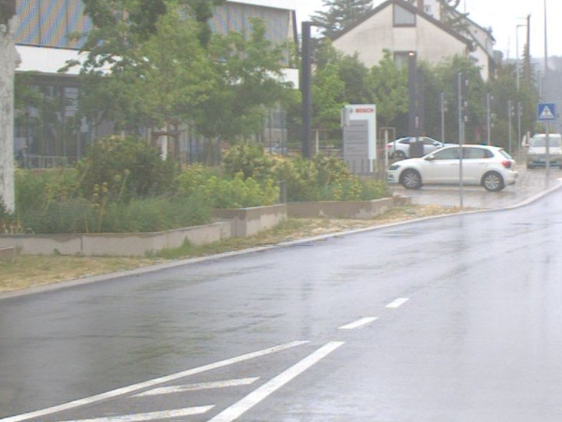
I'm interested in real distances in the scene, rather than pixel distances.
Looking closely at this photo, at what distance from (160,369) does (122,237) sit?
730 inches

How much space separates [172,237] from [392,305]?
474 inches

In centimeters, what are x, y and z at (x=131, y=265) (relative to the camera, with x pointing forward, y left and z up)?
(3037, 173, -63)

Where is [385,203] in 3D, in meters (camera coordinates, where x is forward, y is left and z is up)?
(54.72, -2.18, 0.16)

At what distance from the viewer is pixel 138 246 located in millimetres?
34864

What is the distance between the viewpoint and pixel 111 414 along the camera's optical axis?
14.7 m

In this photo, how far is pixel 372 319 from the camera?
22627mm

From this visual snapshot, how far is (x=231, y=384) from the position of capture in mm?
16364

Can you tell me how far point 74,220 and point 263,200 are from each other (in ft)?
31.3

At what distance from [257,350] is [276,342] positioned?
1.74 feet

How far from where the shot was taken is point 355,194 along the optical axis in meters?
54.8

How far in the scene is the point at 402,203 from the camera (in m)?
56.3

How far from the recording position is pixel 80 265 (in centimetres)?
2980

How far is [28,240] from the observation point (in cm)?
3288

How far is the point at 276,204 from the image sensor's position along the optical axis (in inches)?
1821

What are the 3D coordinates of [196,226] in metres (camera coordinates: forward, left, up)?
(37.10, 1.20, -0.22)

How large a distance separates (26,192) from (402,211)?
16029mm
